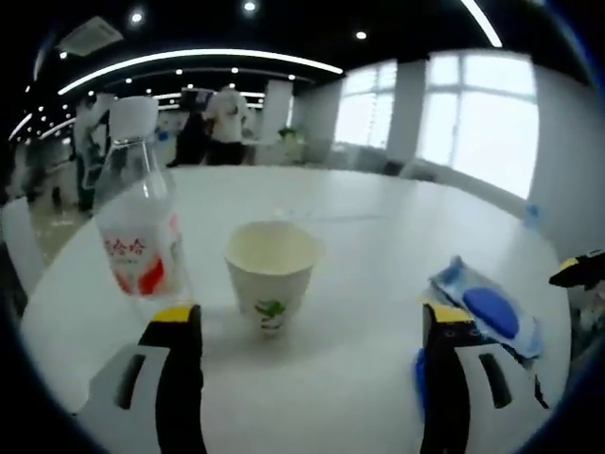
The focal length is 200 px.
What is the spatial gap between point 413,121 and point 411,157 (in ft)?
1.848

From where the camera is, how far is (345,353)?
140mm

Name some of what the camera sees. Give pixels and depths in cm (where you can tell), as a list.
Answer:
- blue packet [492,307]
- paper cup [271,274]: 11.1 cm
- white table [378,236]: 35.4 cm
- clear bottle [137,222]

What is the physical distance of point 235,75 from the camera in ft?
13.065

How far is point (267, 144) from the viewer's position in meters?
2.787

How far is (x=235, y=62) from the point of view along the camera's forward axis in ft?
11.407

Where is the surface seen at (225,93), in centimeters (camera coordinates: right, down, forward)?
(-103.2, -156.2, 190.5)

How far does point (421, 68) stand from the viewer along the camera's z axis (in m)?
2.012

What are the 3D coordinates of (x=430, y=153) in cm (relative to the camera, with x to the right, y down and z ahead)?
(164.7, -93.8, 228.3)

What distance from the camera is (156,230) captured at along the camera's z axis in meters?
0.084

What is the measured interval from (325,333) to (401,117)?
3319mm

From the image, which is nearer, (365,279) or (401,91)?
(365,279)

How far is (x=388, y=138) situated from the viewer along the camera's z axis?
2928 mm

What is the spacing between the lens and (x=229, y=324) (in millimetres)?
149

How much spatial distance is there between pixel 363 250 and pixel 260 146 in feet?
9.315

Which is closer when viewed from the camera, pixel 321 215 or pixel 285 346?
pixel 285 346

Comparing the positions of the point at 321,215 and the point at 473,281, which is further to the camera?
the point at 321,215

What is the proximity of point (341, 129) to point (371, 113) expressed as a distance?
96.2cm
